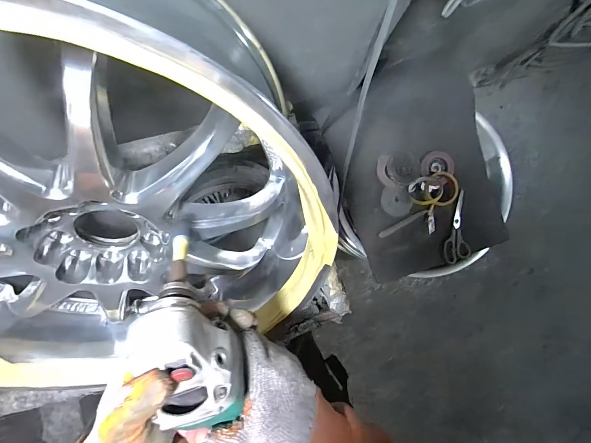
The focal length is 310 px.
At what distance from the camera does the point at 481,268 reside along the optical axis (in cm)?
116.0

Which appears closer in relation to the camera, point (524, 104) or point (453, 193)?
point (453, 193)

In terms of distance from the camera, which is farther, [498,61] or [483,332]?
[483,332]

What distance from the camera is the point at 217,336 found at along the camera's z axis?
23.8 centimetres

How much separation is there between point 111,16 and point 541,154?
1.52 metres

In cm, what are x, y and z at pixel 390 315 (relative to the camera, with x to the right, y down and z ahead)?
(35.6, 35.4, 116.6)

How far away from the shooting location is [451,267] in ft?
2.70

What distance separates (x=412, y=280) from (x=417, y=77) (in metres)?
0.72

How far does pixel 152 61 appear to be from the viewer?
0.19 meters

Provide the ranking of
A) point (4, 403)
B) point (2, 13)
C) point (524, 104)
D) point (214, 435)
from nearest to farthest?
point (2, 13)
point (214, 435)
point (4, 403)
point (524, 104)

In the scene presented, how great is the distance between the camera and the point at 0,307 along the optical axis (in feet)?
1.31

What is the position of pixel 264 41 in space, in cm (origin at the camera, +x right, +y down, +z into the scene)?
(-7.5, -43.1, 74.3)

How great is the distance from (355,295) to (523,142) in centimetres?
86.4

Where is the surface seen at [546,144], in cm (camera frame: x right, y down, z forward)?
(97.4, -29.9, 120.8)

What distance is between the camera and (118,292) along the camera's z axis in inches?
14.81

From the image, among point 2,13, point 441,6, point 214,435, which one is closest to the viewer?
point 2,13

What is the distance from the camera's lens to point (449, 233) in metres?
0.81

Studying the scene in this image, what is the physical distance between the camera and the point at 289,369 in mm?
280

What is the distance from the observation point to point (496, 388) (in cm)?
120.6

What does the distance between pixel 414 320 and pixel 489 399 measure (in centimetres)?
50.1

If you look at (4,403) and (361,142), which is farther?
(361,142)

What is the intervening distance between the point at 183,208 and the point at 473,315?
128.1 cm

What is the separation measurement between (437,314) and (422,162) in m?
0.68
